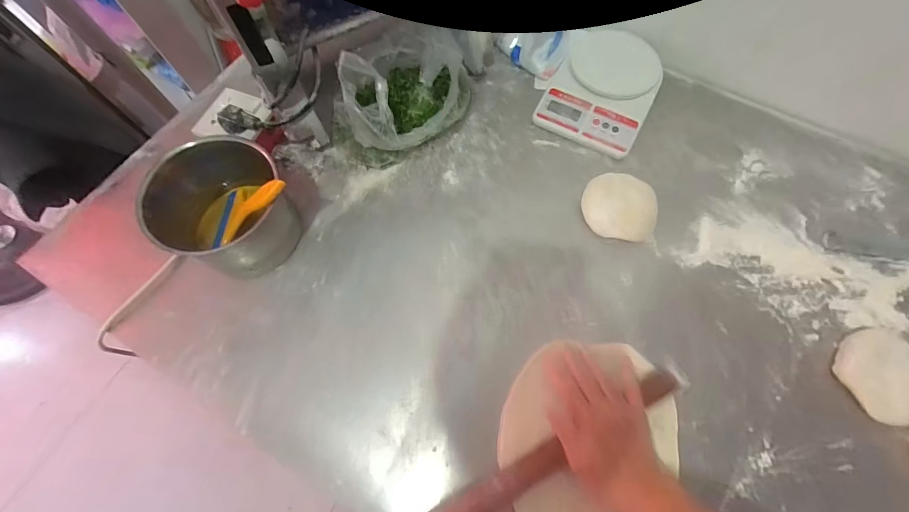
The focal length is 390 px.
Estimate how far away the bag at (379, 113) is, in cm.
54.0
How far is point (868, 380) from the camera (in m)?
0.43
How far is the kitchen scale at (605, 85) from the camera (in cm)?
59.7
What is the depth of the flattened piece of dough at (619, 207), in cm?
52.7
